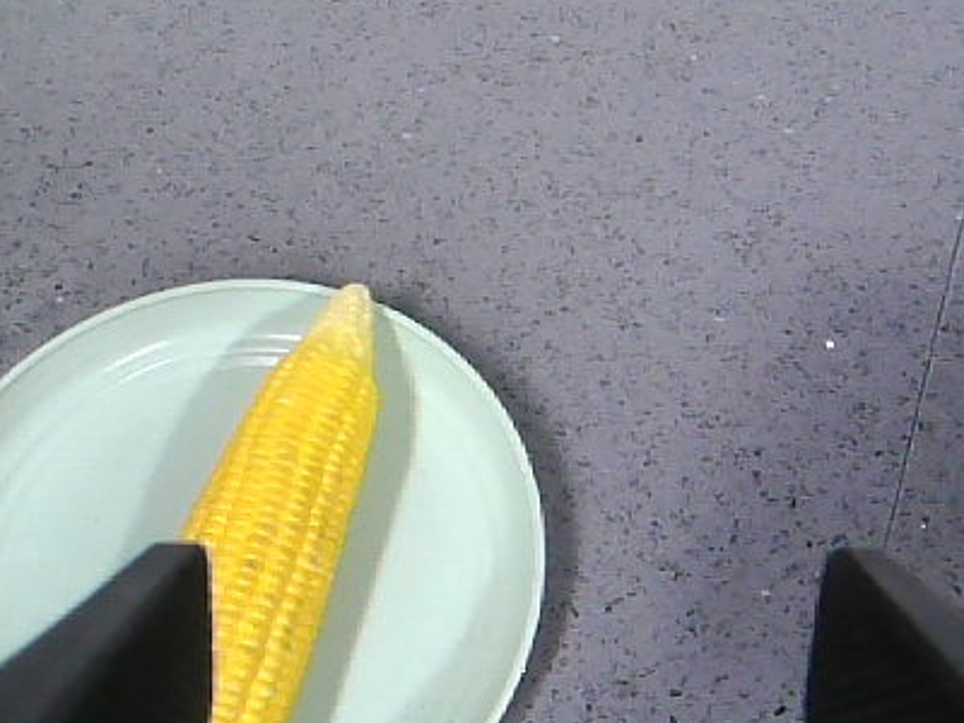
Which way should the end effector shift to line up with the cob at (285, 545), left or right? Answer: Hmm, left.
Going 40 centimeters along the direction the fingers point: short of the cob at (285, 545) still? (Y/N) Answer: N
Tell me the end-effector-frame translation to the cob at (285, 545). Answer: Move 6.6 centimeters left, 10.7 centimeters down and 19.5 centimeters forward.
